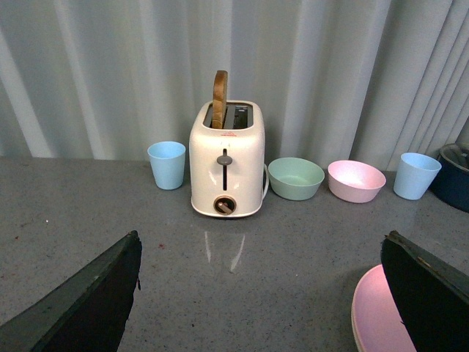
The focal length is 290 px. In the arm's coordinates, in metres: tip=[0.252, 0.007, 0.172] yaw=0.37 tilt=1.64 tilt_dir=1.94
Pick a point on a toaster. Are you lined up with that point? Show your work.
Toaster: pixel (229, 187)
Spot straight below the gripper: below the picture
Gap right in the picture ≈ -0.012 m
Gap up in the picture ≈ 0.354 m
Picture right, in the arm's axes = (cos(yaw), sin(yaw)) = (cos(0.37), sin(0.37)) = (0.932, 0.362)
Picture up, in the arm's axes = (-sin(yaw), cos(yaw)) = (-0.362, 0.932)
Move = gap right * picture right + gap up * picture up = -0.012 * (0.932, 0.362) + 0.354 * (-0.362, 0.932) = (-0.139, 0.326) m
Target = tip + move = (0.252, 0.007) + (-0.139, 0.326) = (0.113, 0.333) m
Distance to move = sqrt((-0.139)^2 + 0.326^2) = 0.354 m
Lined up (within 0.02 m)? 0.354 >= 0.02, so no
